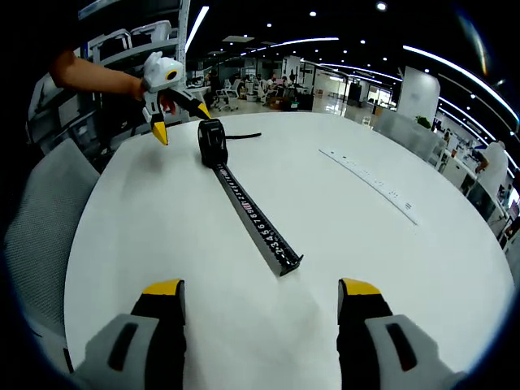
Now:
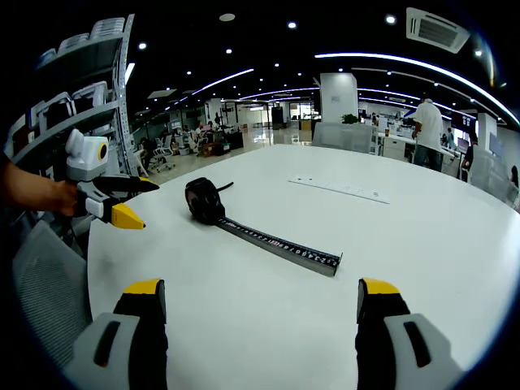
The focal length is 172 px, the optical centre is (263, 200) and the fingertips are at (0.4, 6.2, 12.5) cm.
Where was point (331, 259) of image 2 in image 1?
[288, 255]
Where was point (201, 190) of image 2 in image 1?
[206, 130]
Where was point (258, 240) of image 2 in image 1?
[236, 196]
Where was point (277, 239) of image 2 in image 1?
[252, 203]
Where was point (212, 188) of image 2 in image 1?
[219, 131]
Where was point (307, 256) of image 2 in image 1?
[266, 236]
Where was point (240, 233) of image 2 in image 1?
[226, 184]
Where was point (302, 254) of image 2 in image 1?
[263, 232]
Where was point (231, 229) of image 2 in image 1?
[221, 177]
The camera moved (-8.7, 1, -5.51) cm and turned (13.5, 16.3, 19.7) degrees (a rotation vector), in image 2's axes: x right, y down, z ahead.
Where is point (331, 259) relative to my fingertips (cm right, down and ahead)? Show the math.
Same point in image 1: (288, 255)
Lens distortion: too large to triangulate
Estimated depth ≈ 21.0 cm
Right of the camera ≈ 9.3 cm
Down from the camera ≈ 8.0 cm
Offset = (right, down, depth) - fingertips = (9.3, 8.0, 21.0) - (0.4, 6.2, 12.5) = (8.9, 1.8, 8.5) cm
Would the fingertips close on that exact spot? no
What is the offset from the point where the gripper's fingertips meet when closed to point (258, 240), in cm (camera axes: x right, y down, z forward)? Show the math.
Same point in image 1: (236, 196)
Lens distortion: small
Corrected for the turn = (236, 196) rotated by (-13.5, -16.3, -19.7) degrees = (189, 258)
Parallax in x = 189 - 258 = -69 px
Pixels from centre = 189 - 263 = -74 px
Depth = (focal length × move right - pixels from centre × move ahead) / parallax = (172 × (-8.7) - (-74) × (-5.51)) / (-69) = (-1496.4 - 407.74) / (-69) = -1904.14 / (-69) = 27.6 cm
Right of the camera = (x - centre x) × depth / focal length = (258 - 263) × 27.6 / 172 = -0.8 cm
Down from the camera = (y - centre y) × depth / focal length = (240 - 200) × 27.6 / 172 = 6.4 cm
Offset = (right, down, depth) - fingertips = (-0.8, 6.4, 27.6) - (0.4, 6.2, 12.5) = (-1.2, 0.2, 15.1) cm
Would the fingertips close on that exact spot? no
